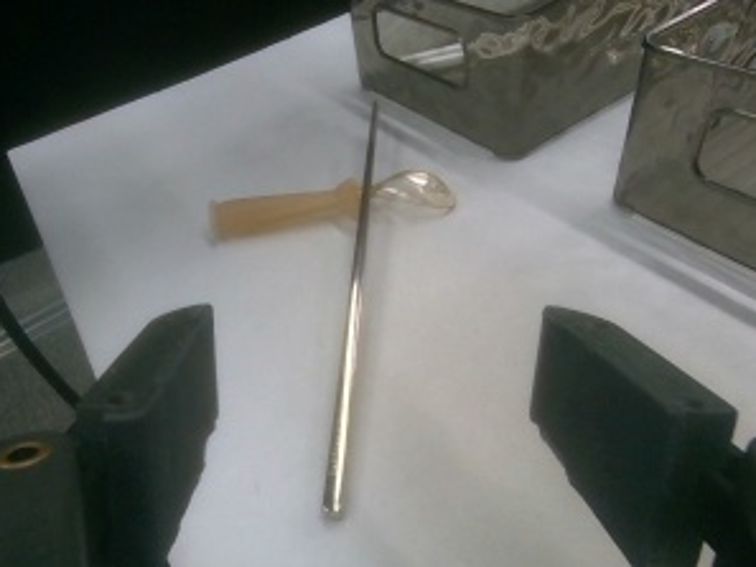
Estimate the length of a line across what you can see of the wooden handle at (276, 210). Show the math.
Physical size ≈ 7.8 cm
Opposite edges: (211, 221), (357, 198)
Size in the image = √((357 − 211)² + (221 − 198)²) = 148 px
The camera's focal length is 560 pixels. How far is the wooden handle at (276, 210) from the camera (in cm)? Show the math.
Depth = focal length × physical size / size in the image = 560 × 7.8 / 148 = 29.5 cm
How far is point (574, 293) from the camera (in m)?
0.231
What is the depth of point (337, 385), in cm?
22.0
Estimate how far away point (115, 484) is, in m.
0.068
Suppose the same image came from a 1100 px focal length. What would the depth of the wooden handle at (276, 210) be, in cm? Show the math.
Depth = focal length × physical size / size in the image = 1100 × 7.8 / 148 = 58.0 cm
